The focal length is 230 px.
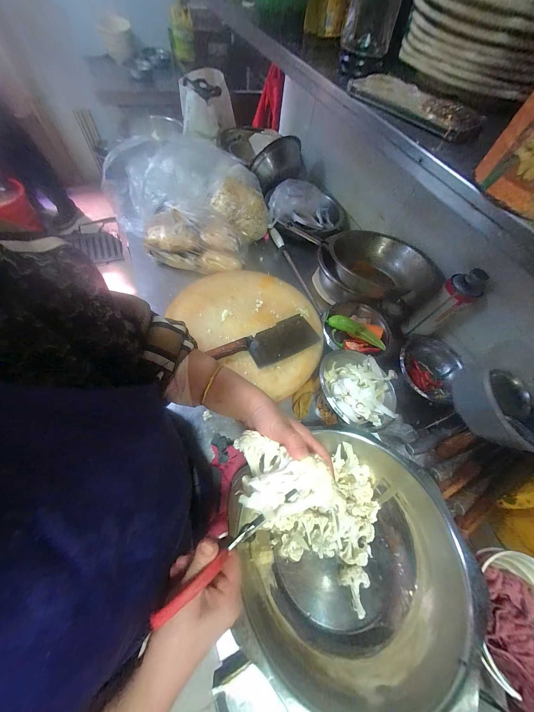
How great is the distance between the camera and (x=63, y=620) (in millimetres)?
140

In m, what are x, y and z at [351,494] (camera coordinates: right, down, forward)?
(0.169, 0.277, 0.466)

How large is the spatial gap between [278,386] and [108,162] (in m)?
1.018

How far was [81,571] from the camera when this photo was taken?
0.157 meters

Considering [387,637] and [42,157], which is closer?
[387,637]

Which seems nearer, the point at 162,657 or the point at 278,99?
the point at 162,657

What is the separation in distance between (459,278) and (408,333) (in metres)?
0.193

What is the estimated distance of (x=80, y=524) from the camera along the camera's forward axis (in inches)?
6.55

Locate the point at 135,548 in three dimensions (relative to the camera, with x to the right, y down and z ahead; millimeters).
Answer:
(-113, 166, 200)

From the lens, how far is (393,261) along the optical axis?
2.278 ft

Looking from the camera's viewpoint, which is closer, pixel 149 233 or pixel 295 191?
pixel 149 233

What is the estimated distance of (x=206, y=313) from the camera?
62.1 centimetres

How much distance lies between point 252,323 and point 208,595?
1.699 feet

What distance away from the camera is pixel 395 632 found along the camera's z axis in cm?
33.5

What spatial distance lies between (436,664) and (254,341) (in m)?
0.571

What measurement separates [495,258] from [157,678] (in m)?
0.903

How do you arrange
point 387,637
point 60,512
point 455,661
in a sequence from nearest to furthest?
point 60,512 < point 455,661 < point 387,637

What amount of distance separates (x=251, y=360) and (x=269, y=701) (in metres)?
0.567

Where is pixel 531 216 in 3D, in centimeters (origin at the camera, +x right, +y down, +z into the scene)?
(22.8, -12.0, 20.1)

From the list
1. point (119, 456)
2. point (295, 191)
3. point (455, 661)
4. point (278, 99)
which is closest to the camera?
point (119, 456)

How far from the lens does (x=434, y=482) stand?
0.431 m

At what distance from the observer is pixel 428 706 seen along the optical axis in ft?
0.854

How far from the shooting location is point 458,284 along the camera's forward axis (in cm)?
56.2
